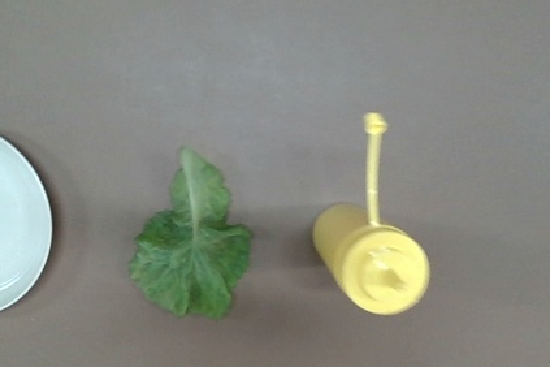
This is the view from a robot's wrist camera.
(1) Would someone who claims the lettuce leaf lies right of the image centre be mistaken?
Solution: yes
(2) Is the lettuce leaf closer to the left or right edge of the photo?
Solution: left
